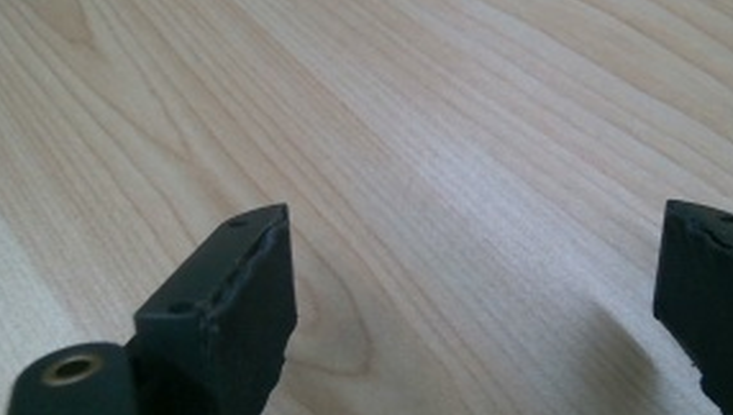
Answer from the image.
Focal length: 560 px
Depth check: is point x=447, y=111 in front of point x=183, y=306 from the camera's point of view? Answer yes or no.
No
How far is point x=506, y=206 from me, looking through this camera? No need to be exact.
Roughly 12 cm
Which lies at the greater depth: point x=598, y=344 or point x=190, y=39?
Point x=190, y=39
